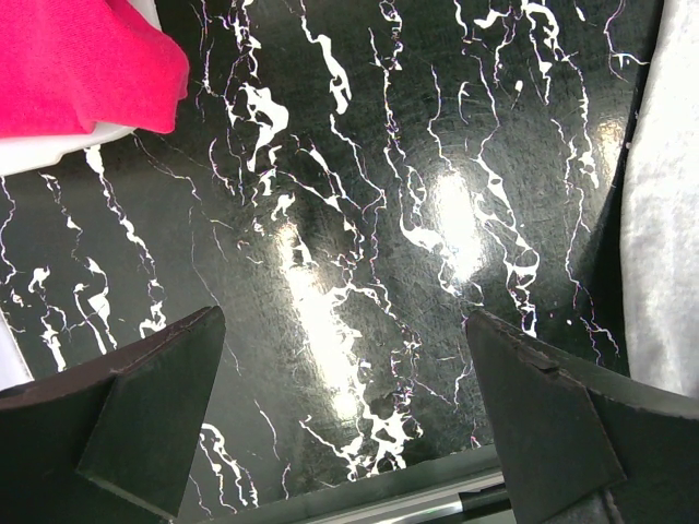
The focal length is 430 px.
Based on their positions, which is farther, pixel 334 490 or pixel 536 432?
pixel 334 490

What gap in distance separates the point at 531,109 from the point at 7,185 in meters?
0.373

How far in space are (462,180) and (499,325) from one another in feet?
0.637

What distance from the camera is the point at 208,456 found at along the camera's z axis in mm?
338

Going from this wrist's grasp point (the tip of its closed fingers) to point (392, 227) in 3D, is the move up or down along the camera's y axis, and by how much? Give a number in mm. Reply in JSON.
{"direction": "up", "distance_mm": 47}

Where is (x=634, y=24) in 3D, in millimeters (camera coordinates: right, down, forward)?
(190, -162, 283)

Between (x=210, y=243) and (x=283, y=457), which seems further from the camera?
(x=283, y=457)

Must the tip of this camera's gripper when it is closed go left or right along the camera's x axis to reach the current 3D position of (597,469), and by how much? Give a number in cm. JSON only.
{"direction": "right", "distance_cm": 4.5}

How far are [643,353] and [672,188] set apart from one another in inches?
4.91

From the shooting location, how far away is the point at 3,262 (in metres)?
0.309

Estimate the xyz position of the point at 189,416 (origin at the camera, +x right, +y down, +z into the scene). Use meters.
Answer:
(-0.045, 0.042, 0.119)

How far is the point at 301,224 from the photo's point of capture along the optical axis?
306mm

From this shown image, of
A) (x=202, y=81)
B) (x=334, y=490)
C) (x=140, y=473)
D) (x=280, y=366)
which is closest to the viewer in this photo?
(x=140, y=473)

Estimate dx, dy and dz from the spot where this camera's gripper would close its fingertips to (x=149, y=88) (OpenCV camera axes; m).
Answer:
(-0.075, -0.086, 0.011)

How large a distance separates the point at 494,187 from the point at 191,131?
8.50 inches

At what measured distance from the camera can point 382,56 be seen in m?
0.286

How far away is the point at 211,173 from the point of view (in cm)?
29.9

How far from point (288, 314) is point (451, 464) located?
0.182 meters

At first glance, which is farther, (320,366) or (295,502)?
(295,502)

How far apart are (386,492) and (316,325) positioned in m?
0.160

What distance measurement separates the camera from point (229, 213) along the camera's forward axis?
11.98 inches

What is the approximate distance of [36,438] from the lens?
6.1 centimetres

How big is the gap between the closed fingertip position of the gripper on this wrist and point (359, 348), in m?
0.179

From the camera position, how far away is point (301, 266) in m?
0.311

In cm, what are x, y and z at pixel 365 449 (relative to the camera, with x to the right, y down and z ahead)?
(1.1, 14.6, 33.8)

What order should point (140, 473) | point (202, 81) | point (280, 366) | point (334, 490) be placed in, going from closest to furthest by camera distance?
point (140, 473) < point (202, 81) < point (280, 366) < point (334, 490)

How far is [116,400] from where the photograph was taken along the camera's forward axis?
8.2 cm
